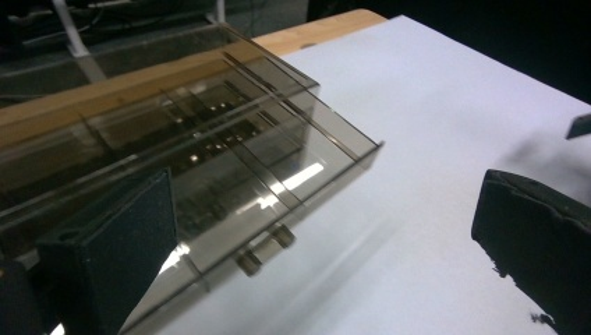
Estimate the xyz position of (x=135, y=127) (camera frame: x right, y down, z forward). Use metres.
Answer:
(-0.151, -0.038, 0.286)

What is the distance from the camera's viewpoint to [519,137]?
0.403m

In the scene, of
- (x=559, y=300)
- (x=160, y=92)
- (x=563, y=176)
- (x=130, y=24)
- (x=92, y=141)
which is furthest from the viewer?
(x=130, y=24)

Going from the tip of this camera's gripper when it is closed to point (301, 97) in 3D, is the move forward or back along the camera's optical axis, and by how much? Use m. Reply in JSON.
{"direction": "forward", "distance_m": 0.125}

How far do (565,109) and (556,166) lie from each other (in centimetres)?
15.5

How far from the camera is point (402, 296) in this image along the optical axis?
0.245 meters

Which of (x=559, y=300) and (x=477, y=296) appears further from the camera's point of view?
(x=477, y=296)

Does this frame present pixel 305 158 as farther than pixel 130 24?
No

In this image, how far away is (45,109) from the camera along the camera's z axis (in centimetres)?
23.7

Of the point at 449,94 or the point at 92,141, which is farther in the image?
the point at 449,94

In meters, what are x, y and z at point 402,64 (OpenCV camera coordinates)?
(0.174, -0.168, 0.494)

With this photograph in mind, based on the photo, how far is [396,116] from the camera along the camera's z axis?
0.402 m

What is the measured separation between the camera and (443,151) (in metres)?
0.368

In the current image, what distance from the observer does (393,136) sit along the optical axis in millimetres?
374

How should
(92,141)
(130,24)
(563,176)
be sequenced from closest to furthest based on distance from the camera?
(92,141)
(563,176)
(130,24)

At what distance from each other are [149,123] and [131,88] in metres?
0.035

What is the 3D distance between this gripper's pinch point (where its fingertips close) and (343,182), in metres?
0.101

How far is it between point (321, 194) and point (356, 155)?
0.060 m

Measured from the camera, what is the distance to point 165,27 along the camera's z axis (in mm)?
1747

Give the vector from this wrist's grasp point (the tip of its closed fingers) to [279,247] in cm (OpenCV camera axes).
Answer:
(-1.9, 3.8, 5.9)

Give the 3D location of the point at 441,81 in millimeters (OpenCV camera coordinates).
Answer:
(229, -135, 473)

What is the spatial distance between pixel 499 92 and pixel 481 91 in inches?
1.25

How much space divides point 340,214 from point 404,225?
6.3 centimetres

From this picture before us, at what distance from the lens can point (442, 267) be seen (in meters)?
0.266

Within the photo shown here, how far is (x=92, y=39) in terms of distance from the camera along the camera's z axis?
60.52 inches

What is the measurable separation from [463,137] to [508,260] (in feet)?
1.185

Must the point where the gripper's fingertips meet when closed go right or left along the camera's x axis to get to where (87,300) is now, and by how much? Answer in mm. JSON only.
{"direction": "left", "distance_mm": 49}
